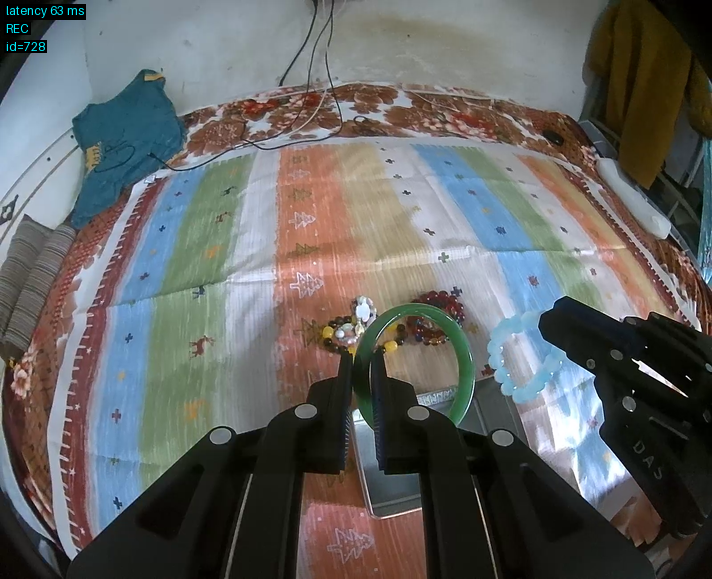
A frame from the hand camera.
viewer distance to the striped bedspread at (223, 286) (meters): 0.324
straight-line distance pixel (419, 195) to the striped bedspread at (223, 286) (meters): 0.361
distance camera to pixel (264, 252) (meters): 0.372
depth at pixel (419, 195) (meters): 0.467
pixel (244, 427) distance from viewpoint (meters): 0.228
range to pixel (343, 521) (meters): 0.183
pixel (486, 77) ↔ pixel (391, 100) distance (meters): 0.439
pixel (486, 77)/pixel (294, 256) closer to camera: pixel (294, 256)
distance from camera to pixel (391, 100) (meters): 0.713
